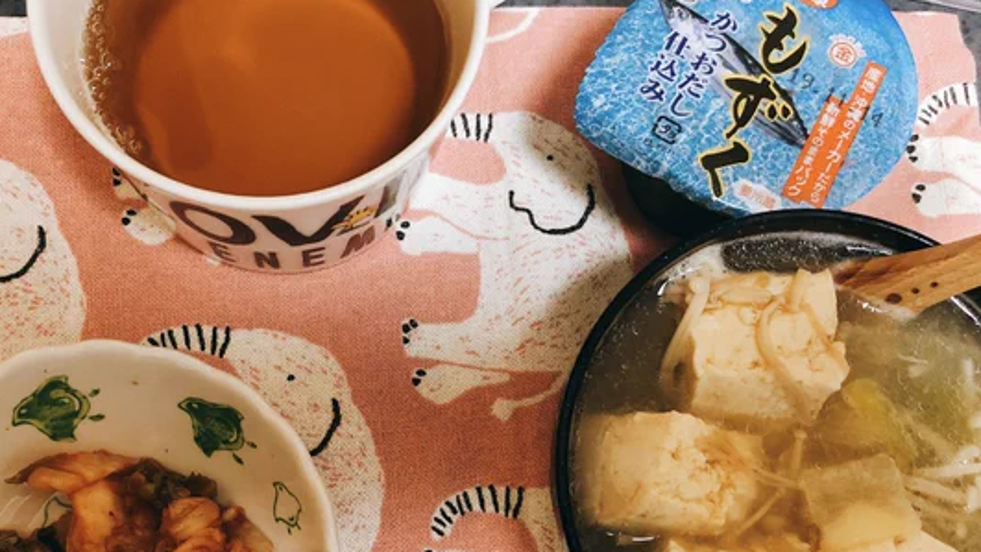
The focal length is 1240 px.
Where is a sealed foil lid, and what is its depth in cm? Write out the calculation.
Location: (752, 82)
Edges: (586, 78), (915, 85)
Size in the image = √((915 - 586)² + (85 - 78)²) = 329 px
True size ≈ 8.0 cm
Distance = focal length × true size / size in the image = 1240 × 8.0 / 329 = 30.2 cm
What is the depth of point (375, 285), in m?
0.316
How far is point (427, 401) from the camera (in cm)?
31.3
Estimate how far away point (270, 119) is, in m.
0.270
